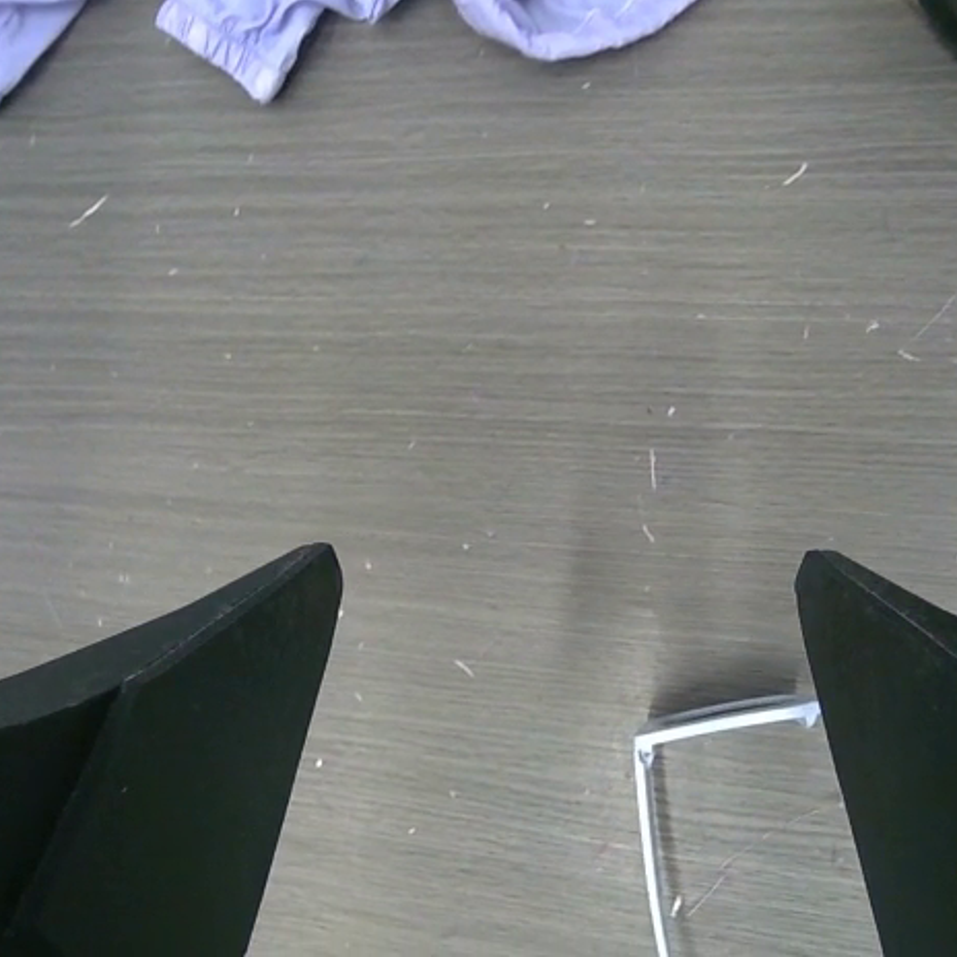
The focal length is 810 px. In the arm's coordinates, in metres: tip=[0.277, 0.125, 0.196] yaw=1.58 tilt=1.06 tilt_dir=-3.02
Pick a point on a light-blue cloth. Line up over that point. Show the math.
Light-blue cloth: pixel (246, 19)
Where the gripper would land: (660, 591)
Gap right in the image ~ -0.180 m
Gap up in the image ~ 0.260 m
Image right, in the arm's axes = (cos(yaw), sin(yaw)) = (cos(1.58), sin(1.58)) = (-0.009, 1.000)
Image up, in the arm's axes = (-sin(yaw), cos(yaw)) = (-1.000, -0.009)
Move = gap right * image right + gap up * image up = -0.180 * (-0.009, 1.000) + 0.260 * (-1.000, -0.009) = (-0.258, -0.182) m
Target = tip + move = (0.277, 0.125) + (-0.258, -0.182) = (0.019, -0.057) m
Length of the move = sqrt((-0.258)**2 + (-0.182)**2) = 0.316 m
Lined up already (within 0.02 m)? 0.316 >= 0.02, so no
